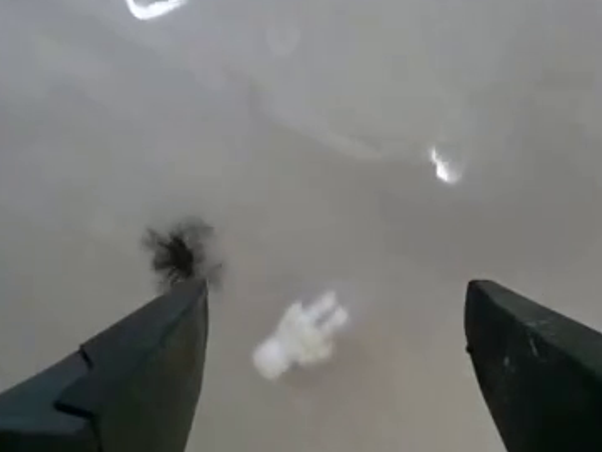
From the lens, the spider near (179,249) is about 0.193 meters away.
Point (260,392) is at a depth of 0.191 meters.
Depth comparison of point (239,40) and point (177,432): the farther is point (239,40).
From where the picture was taken, point (434,29) is about 0.150 meters away.
Point (601,184) sits 0.142 meters from the camera.
The distance between the lens and point (539,409) is 0.083 meters.
Relative to the camera, point (316,122) sits at a depth of 0.167 meters.
